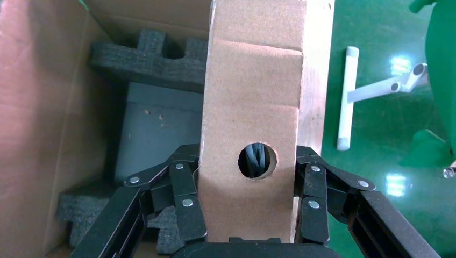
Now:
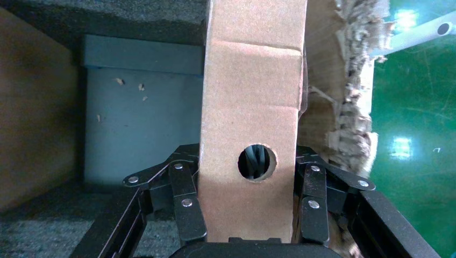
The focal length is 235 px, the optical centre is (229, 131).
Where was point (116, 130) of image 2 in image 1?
[140, 145]
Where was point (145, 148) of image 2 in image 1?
[159, 159]
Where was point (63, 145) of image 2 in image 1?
[103, 152]
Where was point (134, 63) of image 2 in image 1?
[158, 101]
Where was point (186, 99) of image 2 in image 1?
[191, 128]
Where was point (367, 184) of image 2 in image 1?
on the gripper
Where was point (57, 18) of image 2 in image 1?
[117, 73]
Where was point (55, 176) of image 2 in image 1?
[95, 173]
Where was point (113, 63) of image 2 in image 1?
[145, 100]
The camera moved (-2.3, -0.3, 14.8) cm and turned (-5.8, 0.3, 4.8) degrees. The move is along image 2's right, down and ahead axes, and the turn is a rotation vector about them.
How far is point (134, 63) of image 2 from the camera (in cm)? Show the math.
Same point in image 1: (158, 101)
Lens distortion: small
Without the rotation = (158, 101) rotated by (5.8, -0.3, -4.8) degrees = (152, 83)
Parallax in y = 83 − 63 = 20 px
Pixels from centre = 83 − 131 = -48 px
Depth = (focal length × move down − pixels from centre × move ahead) / parallax = (235 × (-0.3) − (-48) × 14.8) / 20 = (-70.5 − (-710.4)) / 20 = 639.9 / 20 = 32.0 cm
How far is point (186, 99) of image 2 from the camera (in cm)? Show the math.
Same point in image 1: (191, 128)
Lens distortion: small
Without the rotation = (191, 128) rotated by (5.8, -0.3, -4.8) degrees = (188, 107)
Parallax in y = 107 − 99 = 8 px, too small to triangulate
Depth ≈ 34.2 cm
